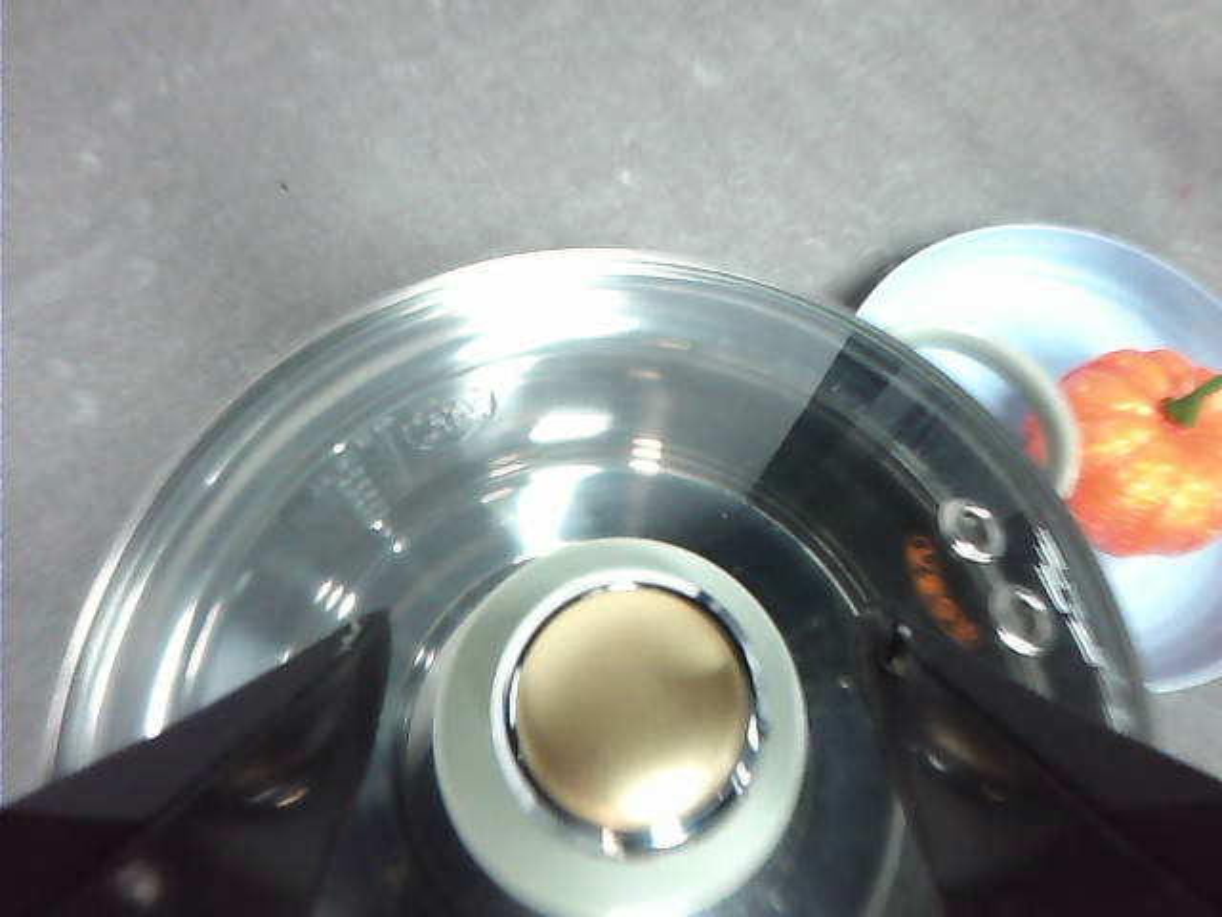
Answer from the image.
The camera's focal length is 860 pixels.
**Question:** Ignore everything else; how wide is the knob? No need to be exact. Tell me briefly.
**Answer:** Maybe 0.04 m.

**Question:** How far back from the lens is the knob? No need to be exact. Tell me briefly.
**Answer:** Approximately 0.14 m.

